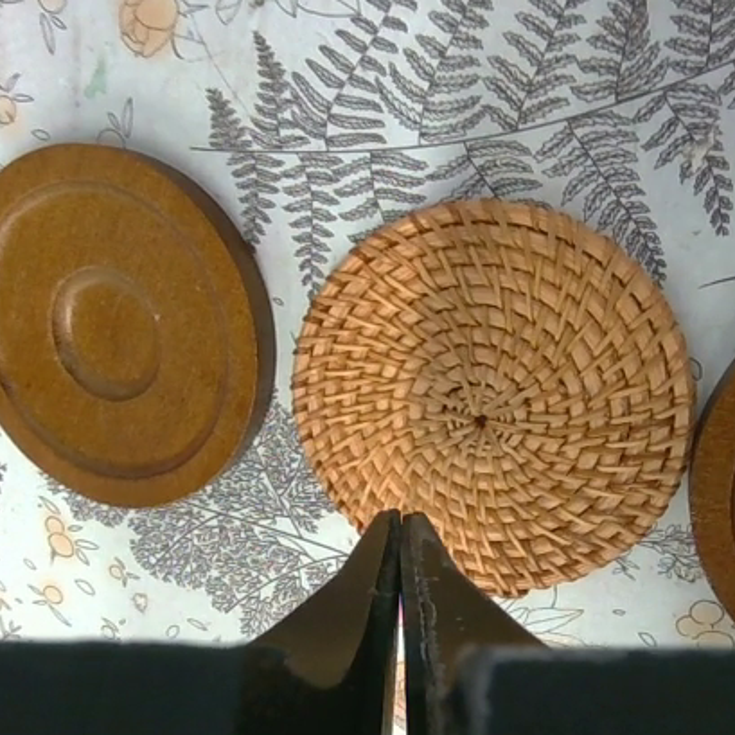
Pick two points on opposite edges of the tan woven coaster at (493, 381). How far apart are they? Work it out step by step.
Actual size ≈ 10.5 cm
Edge pixels: (314, 300), (680, 477)
Apparent size = √((680 - 314)² + (477 - 300)²) = 407 px
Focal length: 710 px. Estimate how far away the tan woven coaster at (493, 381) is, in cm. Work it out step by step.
Distance from the camera = focal length · actual size / apparent size = 710 · 10.5 / 407 = 18.3 cm
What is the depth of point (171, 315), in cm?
20.1
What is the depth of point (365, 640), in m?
0.082
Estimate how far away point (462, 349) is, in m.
0.181
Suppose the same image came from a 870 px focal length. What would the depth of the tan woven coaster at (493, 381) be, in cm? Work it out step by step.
Distance from the camera = focal length · actual size / apparent size = 870 · 10.5 / 407 = 22.4 cm
